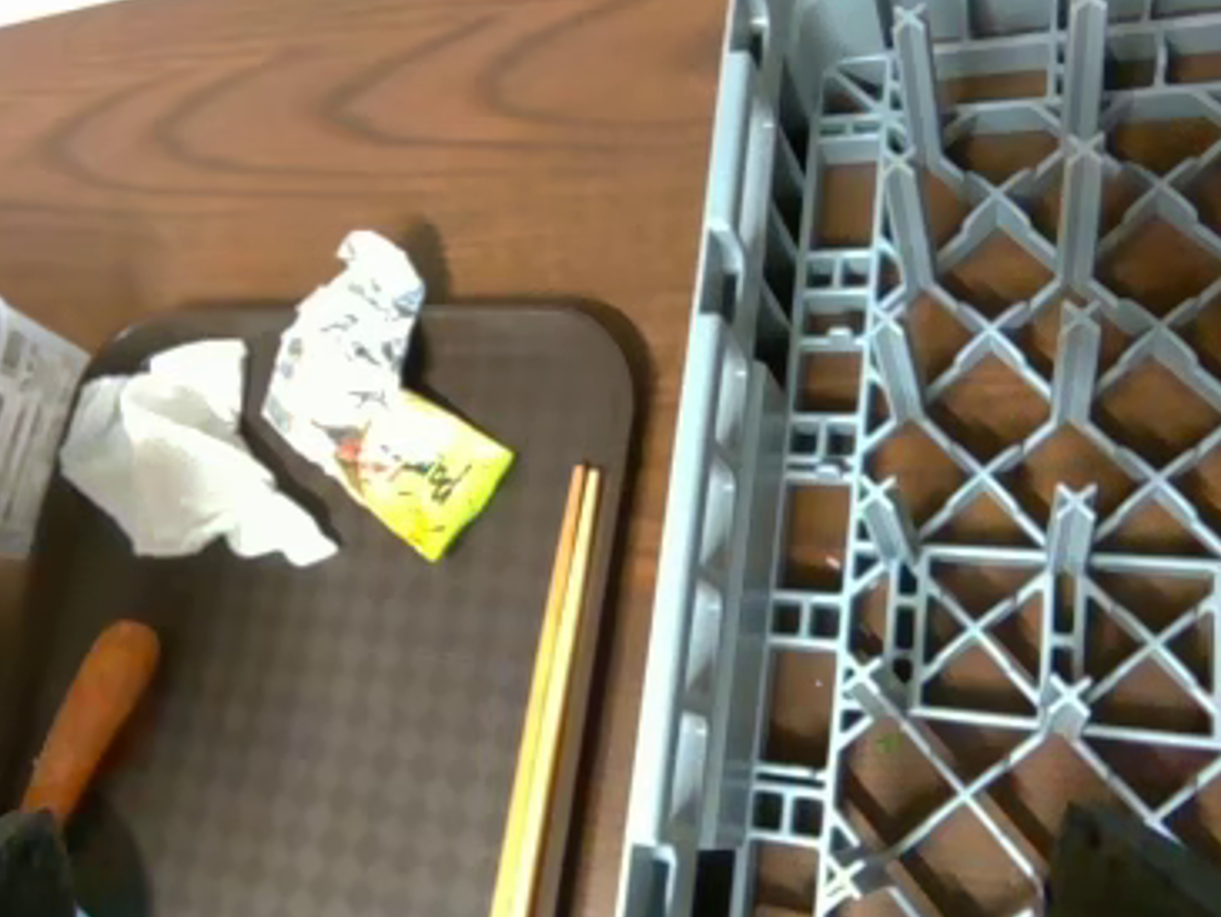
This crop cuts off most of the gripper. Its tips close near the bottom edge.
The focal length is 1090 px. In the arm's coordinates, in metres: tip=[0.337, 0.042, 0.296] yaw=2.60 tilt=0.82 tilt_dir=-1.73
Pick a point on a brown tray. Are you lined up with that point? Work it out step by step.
Brown tray: pixel (296, 818)
Spot straight below the gripper: (908, 872)
Offset right in the picture ≈ -0.243 m
Offset up in the picture ≈ 0.018 m
Picture right, in the arm's axes = (cos(yaw), sin(yaw)) = (cos(2.60), sin(2.60)) = (-0.857, 0.516)
Picture up, in the arm's axes = (-sin(yaw), cos(yaw)) = (-0.516, -0.857)
Move = offset right × picture right + offset up × picture up = -0.243 × (-0.857, 0.516) + 0.018 × (-0.516, -0.857) = (0.199, -0.141) m
Target = tip + move = (0.337, 0.042) + (0.199, -0.141) = (0.536, -0.099) m
Distance to move = √(0.199² + (-0.141)²) = 0.244 m
Lined up (within 0.02 m)? 0.244 ≥ 0.02, so no
